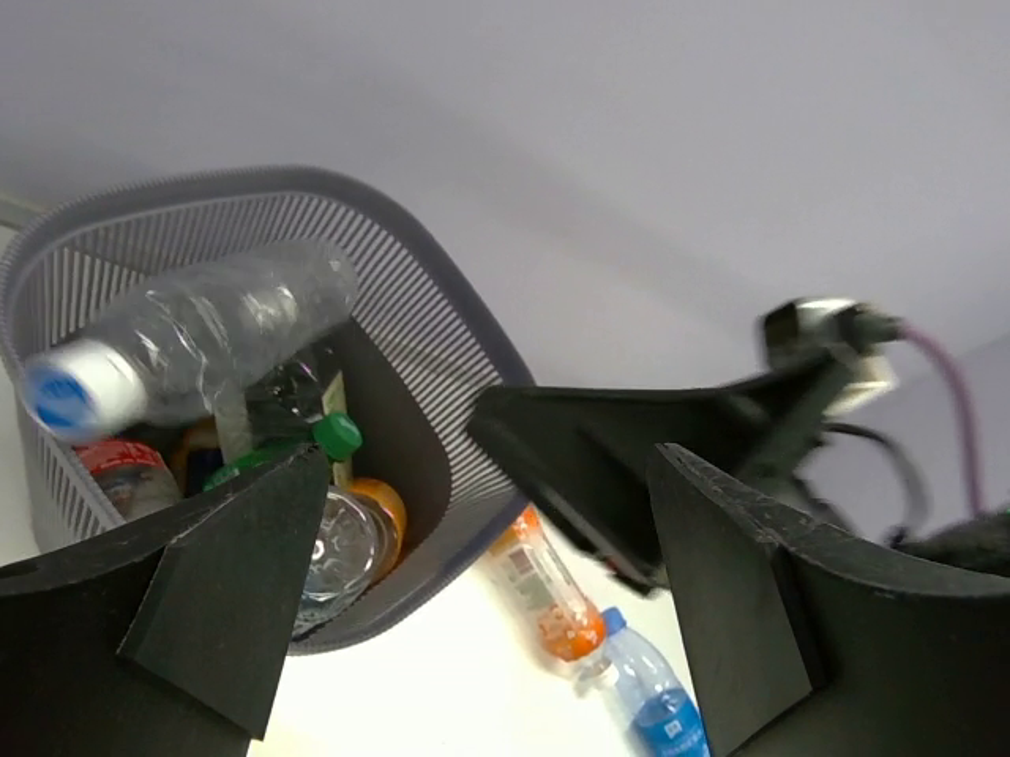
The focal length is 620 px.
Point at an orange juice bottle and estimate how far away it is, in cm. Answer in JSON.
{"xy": [570, 623], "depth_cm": 63.2}
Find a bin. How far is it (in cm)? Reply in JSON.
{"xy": [422, 346], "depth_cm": 43.8}
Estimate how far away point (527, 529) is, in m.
0.650
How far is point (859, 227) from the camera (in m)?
0.644
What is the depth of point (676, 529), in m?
0.126
